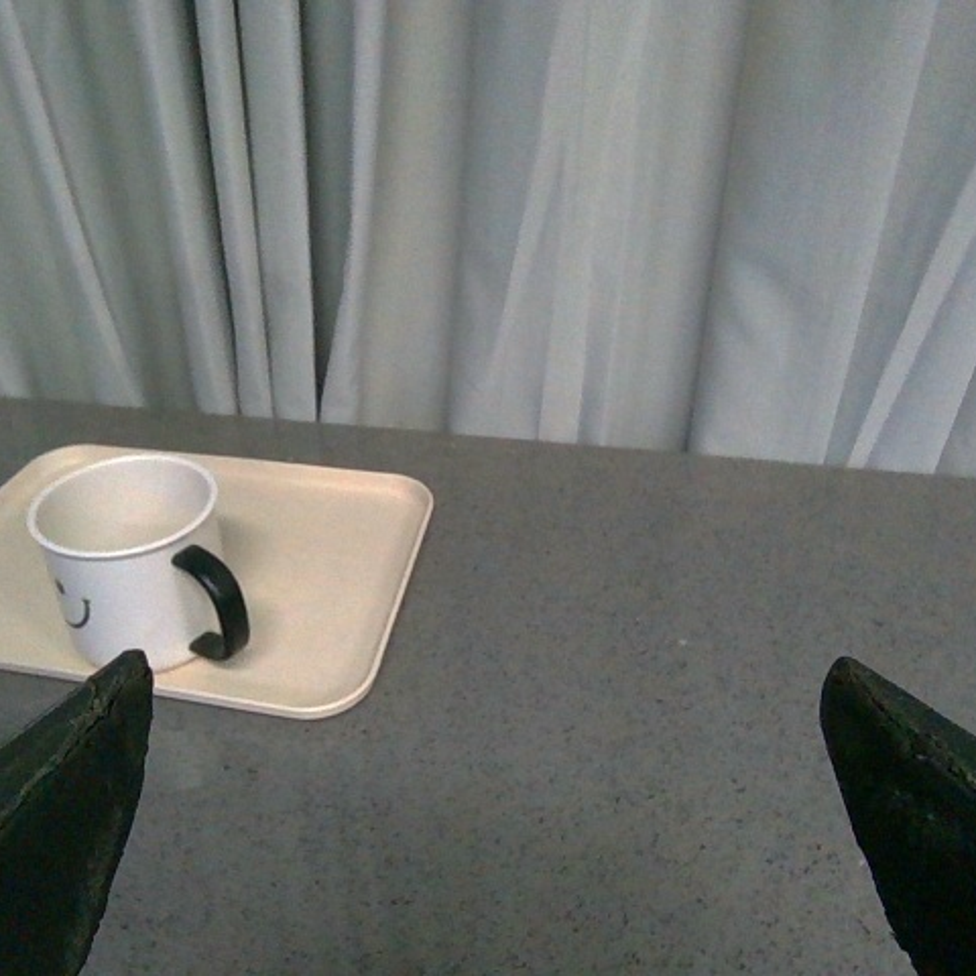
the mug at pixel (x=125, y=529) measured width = 8.2 cm
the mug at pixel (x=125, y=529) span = 11.8 cm
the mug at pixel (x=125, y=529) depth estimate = 45.3 cm
